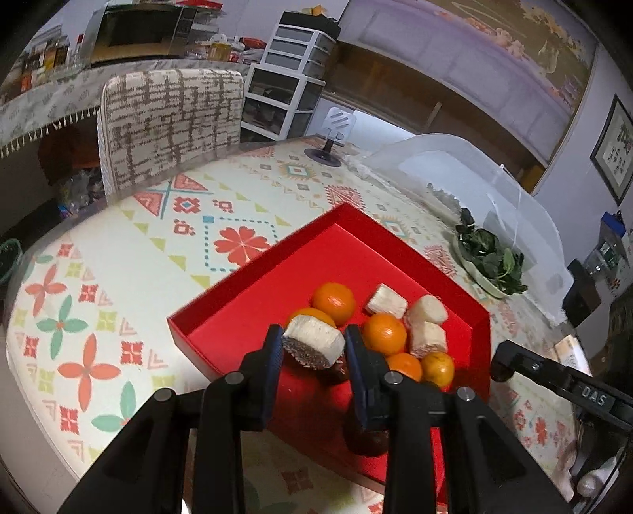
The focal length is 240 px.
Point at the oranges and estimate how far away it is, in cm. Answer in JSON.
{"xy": [334, 302], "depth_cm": 17.7}
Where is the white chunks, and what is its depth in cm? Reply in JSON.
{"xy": [425, 316], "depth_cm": 20.0}
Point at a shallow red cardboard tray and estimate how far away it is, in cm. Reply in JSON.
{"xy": [253, 292], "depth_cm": 18.7}
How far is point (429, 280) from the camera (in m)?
0.27
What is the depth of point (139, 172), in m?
0.36
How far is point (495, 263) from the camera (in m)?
0.33
